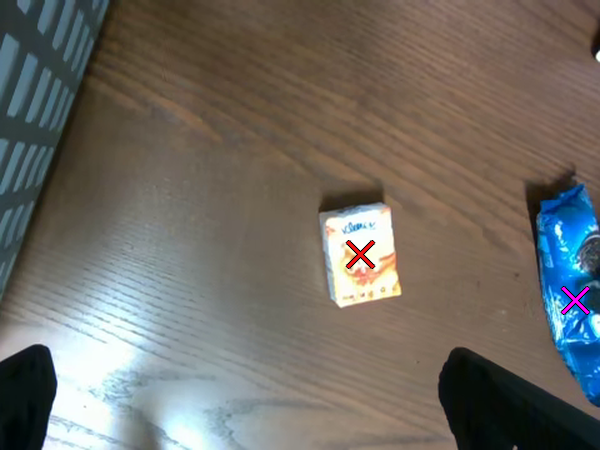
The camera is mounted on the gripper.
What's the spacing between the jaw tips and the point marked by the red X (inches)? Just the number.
9.3
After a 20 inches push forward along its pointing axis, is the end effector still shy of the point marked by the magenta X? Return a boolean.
false
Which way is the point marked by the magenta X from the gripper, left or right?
right
